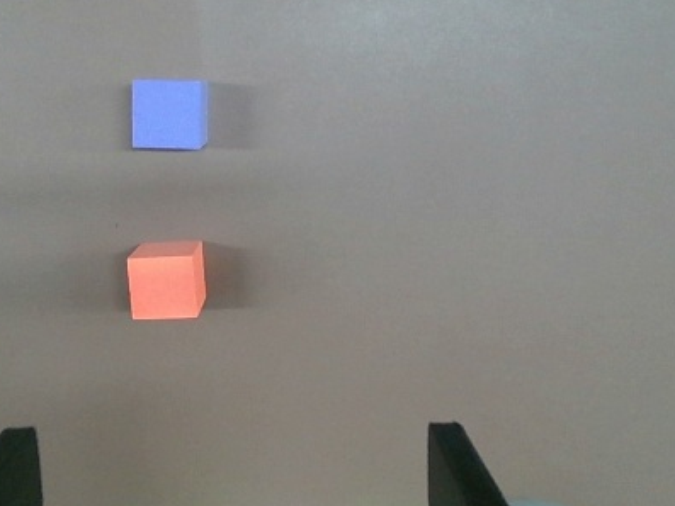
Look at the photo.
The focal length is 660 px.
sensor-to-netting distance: Not in this picture.
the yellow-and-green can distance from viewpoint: No yellow-and-green can visible.
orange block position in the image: (165,282)
